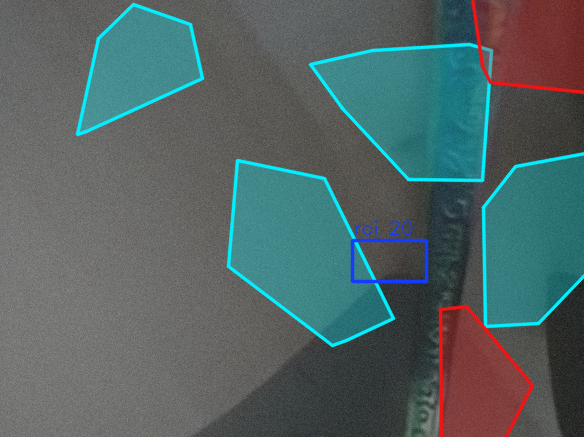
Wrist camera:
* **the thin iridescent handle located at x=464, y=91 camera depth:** 0.09 metres
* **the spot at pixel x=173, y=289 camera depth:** 0.11 metres
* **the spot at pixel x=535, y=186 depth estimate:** 0.09 metres
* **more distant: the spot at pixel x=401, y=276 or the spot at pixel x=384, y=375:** the spot at pixel x=401, y=276
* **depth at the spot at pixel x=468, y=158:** 0.09 metres
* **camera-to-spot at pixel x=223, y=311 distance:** 0.11 metres
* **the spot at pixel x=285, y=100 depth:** 0.10 metres
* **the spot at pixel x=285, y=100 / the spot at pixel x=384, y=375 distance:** 0.04 metres
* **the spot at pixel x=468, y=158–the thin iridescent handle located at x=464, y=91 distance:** 0.01 metres
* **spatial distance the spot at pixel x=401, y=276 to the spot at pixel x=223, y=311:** 0.03 metres
